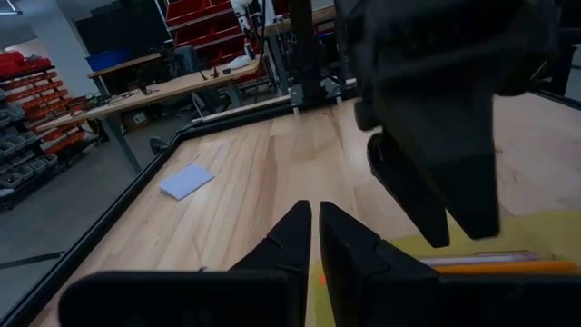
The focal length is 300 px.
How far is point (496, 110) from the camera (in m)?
0.477
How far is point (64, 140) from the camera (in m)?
3.985
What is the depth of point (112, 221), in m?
0.493
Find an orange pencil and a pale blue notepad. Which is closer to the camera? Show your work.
Orange pencil: at (564, 266), depth ≈ 22.1 cm
Pale blue notepad: at (184, 182), depth ≈ 55.7 cm
Comparison: 22.1 < 55.7
Answer: orange pencil
